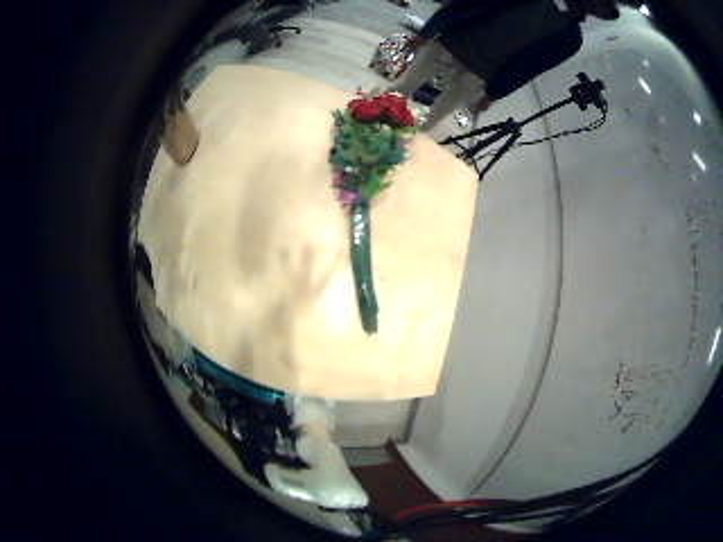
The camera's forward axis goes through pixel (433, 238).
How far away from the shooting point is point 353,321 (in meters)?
0.332

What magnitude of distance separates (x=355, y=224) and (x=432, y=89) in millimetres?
1918

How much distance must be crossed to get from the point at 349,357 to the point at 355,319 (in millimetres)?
98

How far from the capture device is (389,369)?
361 mm

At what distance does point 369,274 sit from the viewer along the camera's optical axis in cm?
34.1

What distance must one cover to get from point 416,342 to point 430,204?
0.383 m

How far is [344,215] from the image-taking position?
1.120 ft

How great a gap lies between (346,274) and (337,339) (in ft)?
0.492

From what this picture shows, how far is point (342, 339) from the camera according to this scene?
1.021 feet

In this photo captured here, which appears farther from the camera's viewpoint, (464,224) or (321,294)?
(464,224)

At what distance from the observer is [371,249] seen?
1.222 ft

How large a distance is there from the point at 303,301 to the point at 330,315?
63 mm

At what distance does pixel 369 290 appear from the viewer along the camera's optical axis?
334 mm

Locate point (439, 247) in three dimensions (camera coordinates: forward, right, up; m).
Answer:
(0.481, 0.015, -0.024)

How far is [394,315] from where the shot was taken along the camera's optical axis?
38.8 centimetres

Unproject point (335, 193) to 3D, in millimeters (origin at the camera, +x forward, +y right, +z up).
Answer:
(334, -217, 100)

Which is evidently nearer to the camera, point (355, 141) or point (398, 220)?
point (355, 141)

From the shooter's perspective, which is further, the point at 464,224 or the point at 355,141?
the point at 464,224

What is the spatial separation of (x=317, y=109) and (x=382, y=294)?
505mm

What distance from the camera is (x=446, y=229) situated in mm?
502

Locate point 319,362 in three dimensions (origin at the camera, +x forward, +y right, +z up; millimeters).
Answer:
(268, -247, -267)
